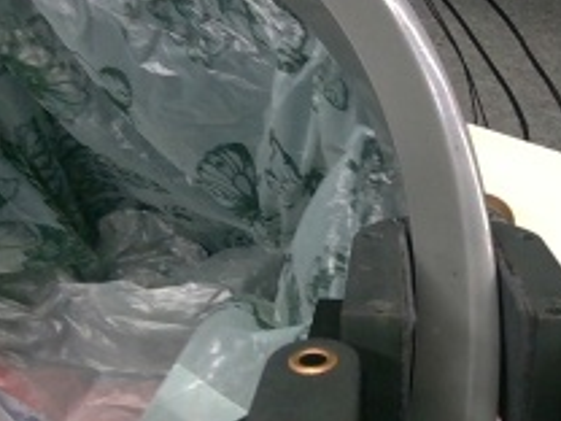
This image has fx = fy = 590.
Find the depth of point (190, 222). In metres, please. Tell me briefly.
The depth of point (190, 222) is 0.313 metres.
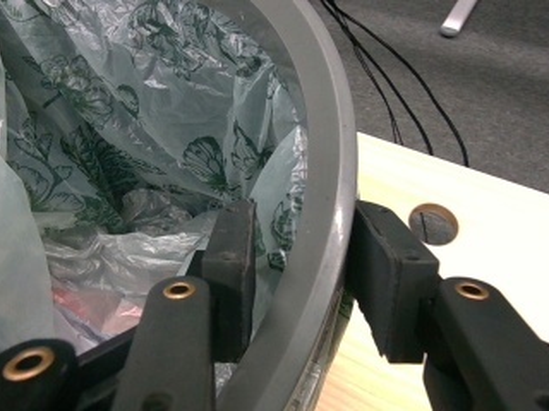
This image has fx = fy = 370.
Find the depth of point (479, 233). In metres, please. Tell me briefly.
The depth of point (479, 233) is 0.376 metres.
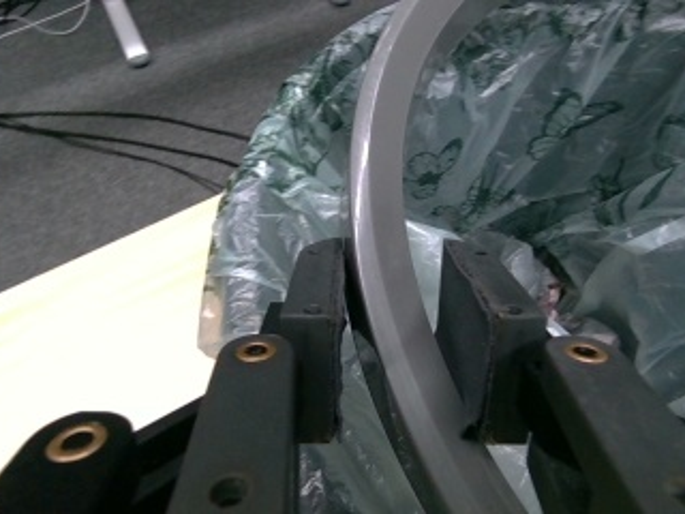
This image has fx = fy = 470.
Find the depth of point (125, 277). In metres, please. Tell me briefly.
The depth of point (125, 277) is 0.424 metres.
